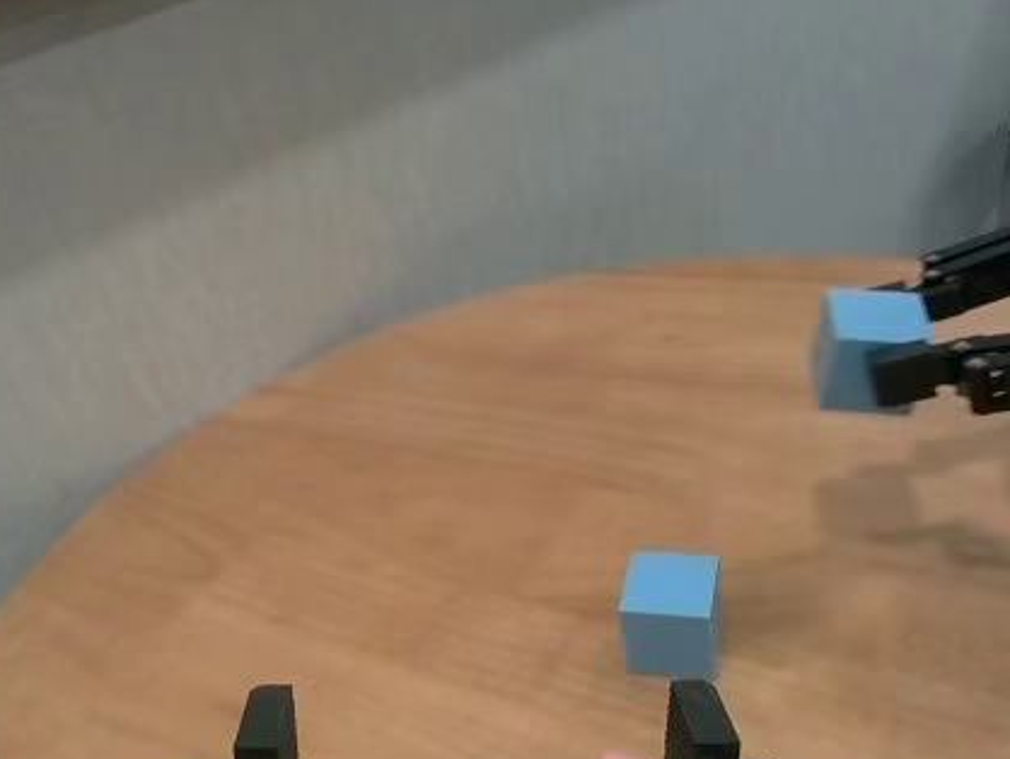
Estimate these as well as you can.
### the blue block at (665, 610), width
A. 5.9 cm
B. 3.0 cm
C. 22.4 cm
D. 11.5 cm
B

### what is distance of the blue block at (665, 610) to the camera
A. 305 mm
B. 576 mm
A

